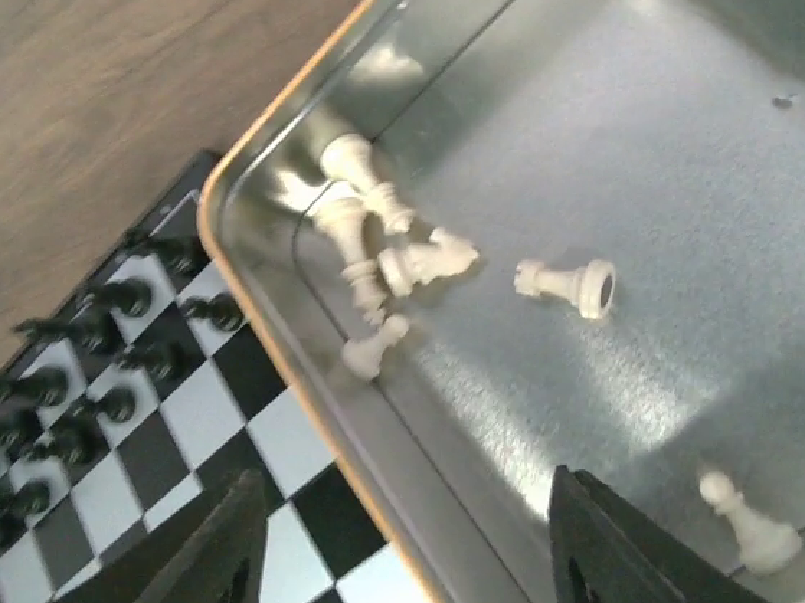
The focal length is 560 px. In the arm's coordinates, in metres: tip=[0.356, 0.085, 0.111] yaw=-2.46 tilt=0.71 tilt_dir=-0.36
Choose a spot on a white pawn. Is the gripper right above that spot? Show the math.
White pawn: pixel (769, 543)
Where the gripper would land: (523, 453)
Error right in the picture ≈ 0.065 m
Error up in the picture ≈ -0.019 m
Picture right, in the arm's axes = (cos(yaw), sin(yaw)) = (cos(-2.46), sin(-2.46)) = (-0.777, -0.630)
Picture up, in the arm's axes = (-sin(yaw), cos(yaw)) = (0.630, -0.777)
Move = error right × picture right + error up × picture up = 0.065 × (-0.777, -0.630) + (-0.019) × (0.630, -0.777) = (-0.062, -0.026) m
Goal = tip + move = (0.356, 0.085) + (-0.062, -0.026) = (0.294, 0.059) m
Distance to move = √((-0.062)² + (-0.026)²) = 0.067 m
Lined up (within 0.02 m)? 0.067 ≥ 0.02, so no
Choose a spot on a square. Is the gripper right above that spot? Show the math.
Square: pixel (347, 538)
Where the gripper would land: (523, 453)
Error right in the picture ≈ -0.058 m
Error up in the picture ≈ -0.030 m
Picture right, in the arm's axes = (cos(yaw), sin(yaw)) = (cos(-2.46), sin(-2.46)) = (-0.777, -0.630)
Picture up, in the arm's axes = (-sin(yaw), cos(yaw)) = (0.630, -0.777)
Move = error right × picture right + error up × picture up = -0.058 × (-0.777, -0.630) + (-0.030) × (0.630, -0.777) = (0.026, 0.060) m
Goal = tip + move = (0.356, 0.085) + (0.026, 0.060) = (0.382, 0.145) m
Distance to move = √(0.026² + 0.060²) = 0.065 m
Lined up (within 0.02 m)? 0.065 ≥ 0.02, so no
